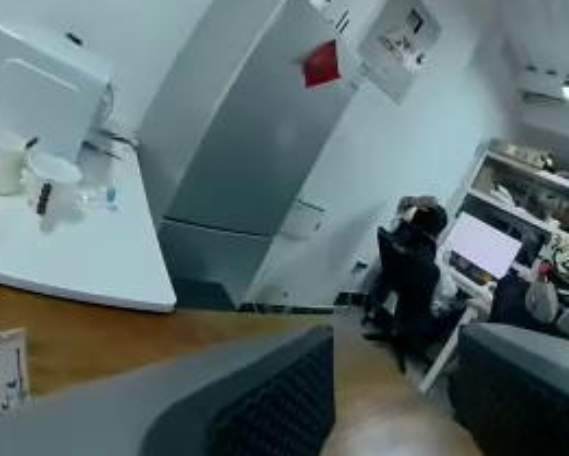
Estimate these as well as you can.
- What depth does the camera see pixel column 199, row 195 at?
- Maybe 116.3 cm.
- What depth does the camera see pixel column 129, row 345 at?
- Maybe 51.3 cm.
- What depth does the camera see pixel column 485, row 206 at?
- Maybe 299.7 cm.
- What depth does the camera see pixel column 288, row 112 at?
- Maybe 117.8 cm.
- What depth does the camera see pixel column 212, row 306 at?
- Maybe 121.4 cm.
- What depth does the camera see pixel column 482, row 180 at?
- Maybe 299.1 cm.
